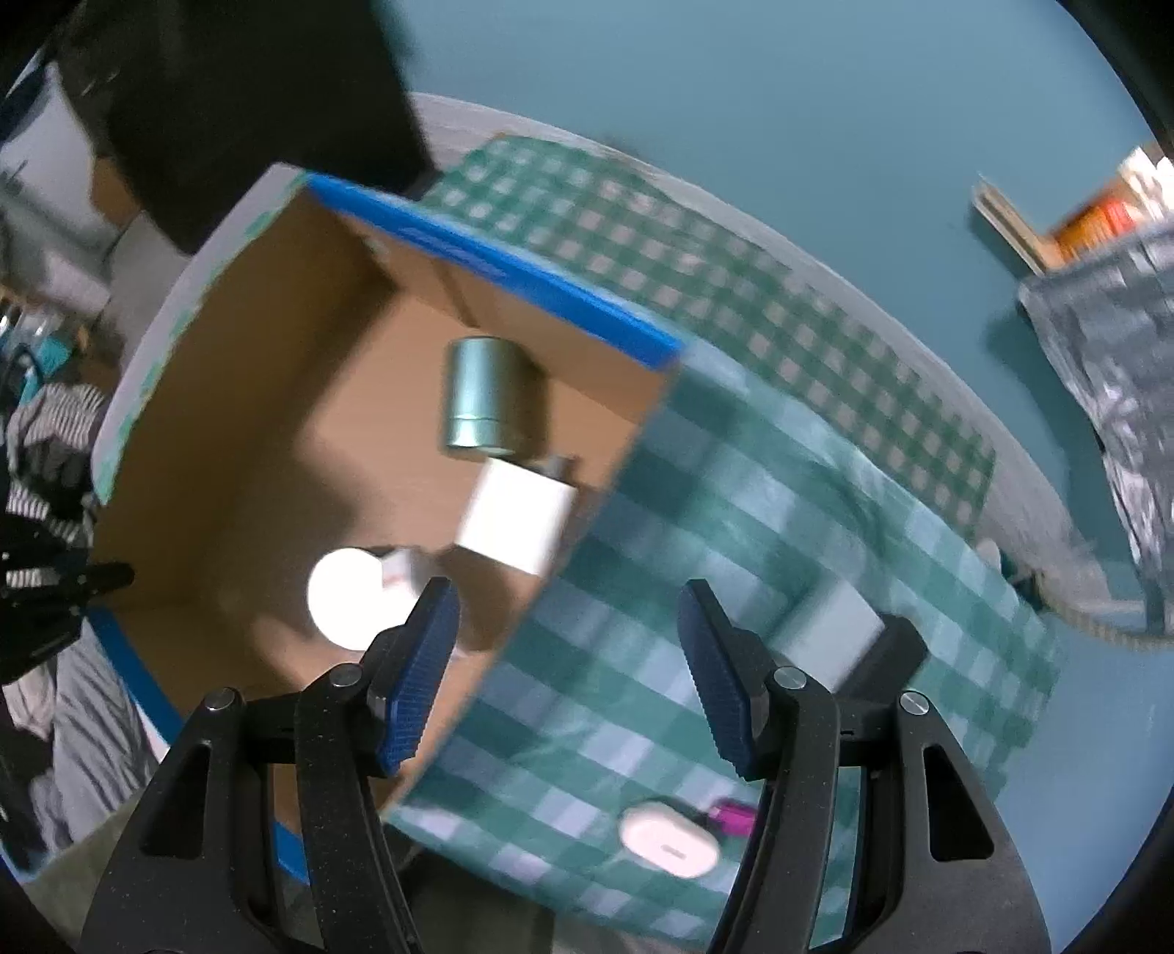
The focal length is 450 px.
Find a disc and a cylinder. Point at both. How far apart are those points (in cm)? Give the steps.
Disc: at (344, 599), depth ≈ 22.7 cm
Cylinder: at (481, 404), depth ≈ 23.0 cm
Difference across the image ≈ 13.4 cm
Depth difference = 23.0 - 22.7 = 0.3 cm
Distance = sqrt(difference across the image^2 + depth difference^2) = sqrt(13.4^2 + 0.3^2) = 13.4 cm
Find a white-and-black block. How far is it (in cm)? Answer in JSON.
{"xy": [843, 630], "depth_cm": 21.8}
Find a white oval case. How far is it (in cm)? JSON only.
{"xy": [668, 847], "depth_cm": 20.2}
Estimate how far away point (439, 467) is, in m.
0.267
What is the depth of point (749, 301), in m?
0.618
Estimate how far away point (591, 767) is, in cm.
23.7
